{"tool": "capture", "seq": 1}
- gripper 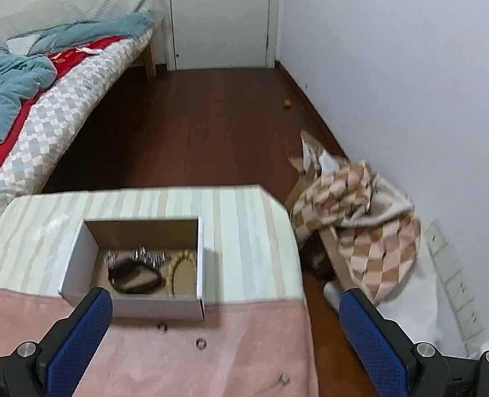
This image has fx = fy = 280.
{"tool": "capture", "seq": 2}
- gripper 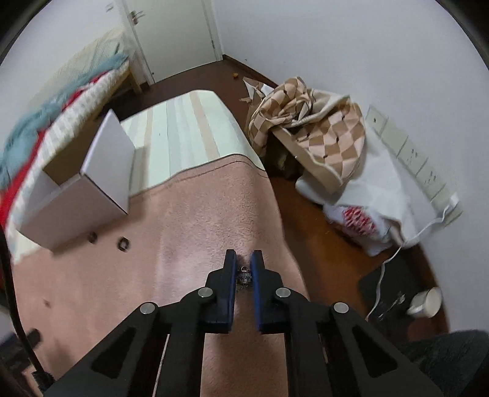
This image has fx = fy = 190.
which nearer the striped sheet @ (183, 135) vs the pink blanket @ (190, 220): the pink blanket
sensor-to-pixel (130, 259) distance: 0.146 meters
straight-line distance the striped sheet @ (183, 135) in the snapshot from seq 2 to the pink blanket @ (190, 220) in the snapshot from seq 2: 0.126 meters
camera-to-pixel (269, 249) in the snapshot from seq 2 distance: 0.140 meters
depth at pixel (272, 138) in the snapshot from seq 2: 0.566 meters
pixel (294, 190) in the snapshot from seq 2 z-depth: 0.678 meters
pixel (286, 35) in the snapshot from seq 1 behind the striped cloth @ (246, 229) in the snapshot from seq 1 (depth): 1.460 meters
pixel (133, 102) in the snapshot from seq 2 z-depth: 1.477 meters
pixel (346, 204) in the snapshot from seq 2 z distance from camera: 0.468 meters
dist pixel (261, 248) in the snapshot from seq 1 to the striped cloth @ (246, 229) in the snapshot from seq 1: 0.042 meters
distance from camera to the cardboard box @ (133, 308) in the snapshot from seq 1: 0.300 meters
